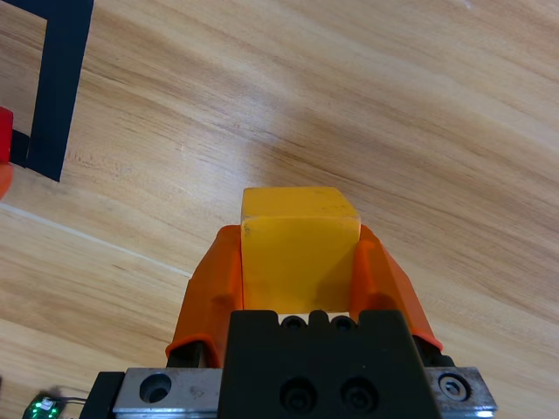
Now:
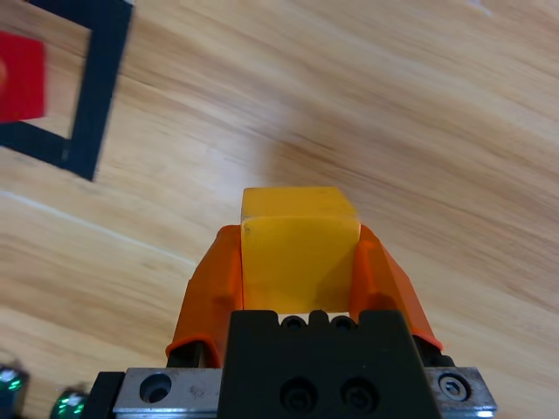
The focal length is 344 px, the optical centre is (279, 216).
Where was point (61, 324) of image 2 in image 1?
[31, 327]
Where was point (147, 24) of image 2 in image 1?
[107, 15]
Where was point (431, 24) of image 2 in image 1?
[408, 16]
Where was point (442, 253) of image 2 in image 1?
[422, 256]
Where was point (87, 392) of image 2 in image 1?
[61, 395]
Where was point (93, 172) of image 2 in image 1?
[60, 171]
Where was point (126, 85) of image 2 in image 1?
[85, 79]
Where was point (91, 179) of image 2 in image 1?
[57, 178]
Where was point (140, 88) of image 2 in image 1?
[103, 83]
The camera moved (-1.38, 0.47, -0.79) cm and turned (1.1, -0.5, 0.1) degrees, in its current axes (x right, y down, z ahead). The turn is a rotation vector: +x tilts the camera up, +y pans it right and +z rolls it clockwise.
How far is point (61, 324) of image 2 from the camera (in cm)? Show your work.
Match in image 1: (31, 327)
Lens distortion: small
With the camera's turn undone = (31, 327) rotated by (-1.1, 0.5, -0.1) degrees = (34, 334)
Parallax in x = 34 − 61 = -27 px
Pixels from centre = 34 − 279 = -245 px
Depth = (focal length × move right − pixels from centre × move ahead) / parallax = (344 × (-1.38) − (-245) × (-0.79)) / (-27) = (-474.72 − 193.55) / (-27) = -668.27 / (-27) = 24.8 cm
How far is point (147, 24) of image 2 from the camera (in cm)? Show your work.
Match in image 1: (107, 15)
Lens distortion: small
With the camera's turn undone = (107, 15) rotated by (-1.1, 0.5, -0.1) degrees = (112, 25)
Parallax in x = 112 − 147 = -35 px
Pixels from centre = 112 − 279 = -167 px
Depth = (focal length × move right − pixels from centre × move ahead) / parallax = (344 × (-1.38) − (-167) × (-0.79)) / (-35) = (-474.72 − 131.93) / (-35) = -606.65 / (-35) = 17.3 cm
